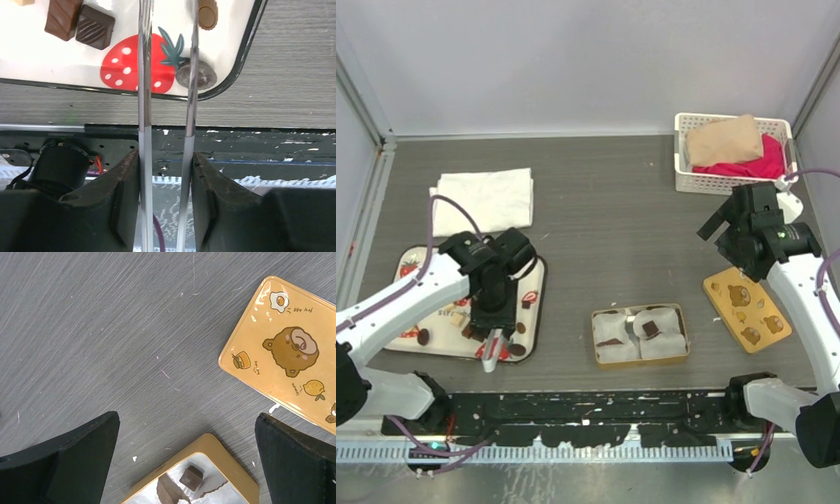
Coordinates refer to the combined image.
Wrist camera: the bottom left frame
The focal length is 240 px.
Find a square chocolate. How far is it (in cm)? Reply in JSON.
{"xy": [191, 477], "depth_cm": 33.6}
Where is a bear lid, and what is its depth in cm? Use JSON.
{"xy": [320, 357], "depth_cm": 25.5}
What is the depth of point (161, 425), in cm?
35.2
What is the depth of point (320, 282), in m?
0.25
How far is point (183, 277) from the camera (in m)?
0.29
